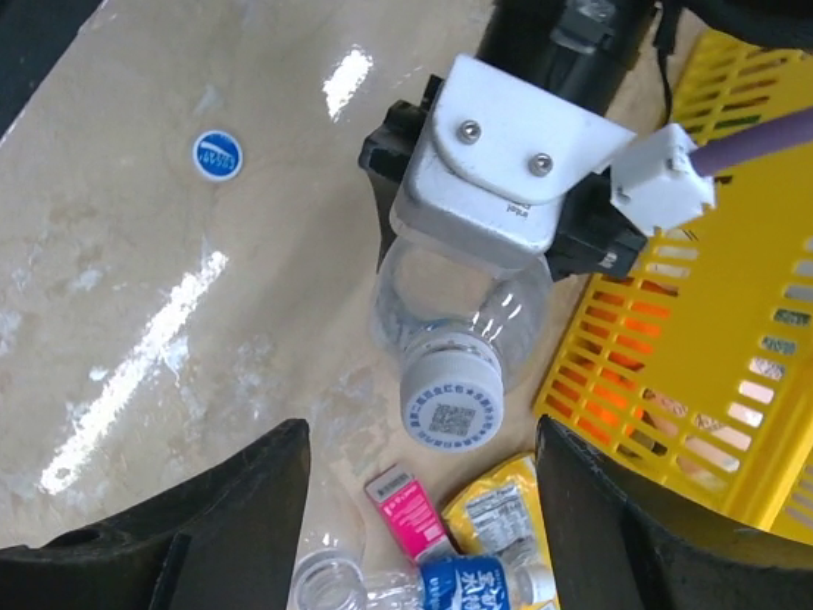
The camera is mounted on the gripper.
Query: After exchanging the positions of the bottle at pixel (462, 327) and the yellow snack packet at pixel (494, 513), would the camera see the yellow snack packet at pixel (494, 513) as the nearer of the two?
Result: yes
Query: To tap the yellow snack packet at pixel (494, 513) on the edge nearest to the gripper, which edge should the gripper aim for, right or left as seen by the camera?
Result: left
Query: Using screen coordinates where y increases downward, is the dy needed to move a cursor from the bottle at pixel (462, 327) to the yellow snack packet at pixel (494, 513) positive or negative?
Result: positive
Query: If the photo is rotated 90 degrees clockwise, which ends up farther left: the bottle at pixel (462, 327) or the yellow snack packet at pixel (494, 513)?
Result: the yellow snack packet
